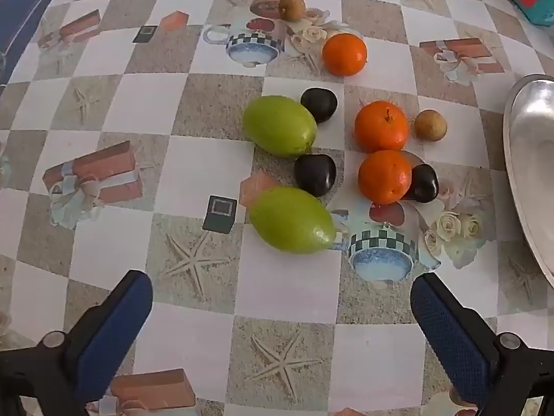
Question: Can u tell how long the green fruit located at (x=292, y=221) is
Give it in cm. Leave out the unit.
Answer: 5.3

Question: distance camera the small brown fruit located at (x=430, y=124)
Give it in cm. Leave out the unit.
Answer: 21.4

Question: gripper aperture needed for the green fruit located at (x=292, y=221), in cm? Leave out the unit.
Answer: 3.7

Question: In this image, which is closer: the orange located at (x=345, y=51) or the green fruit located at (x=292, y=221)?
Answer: green fruit

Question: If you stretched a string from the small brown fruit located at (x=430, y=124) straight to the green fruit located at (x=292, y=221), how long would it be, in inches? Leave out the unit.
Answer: 5.1

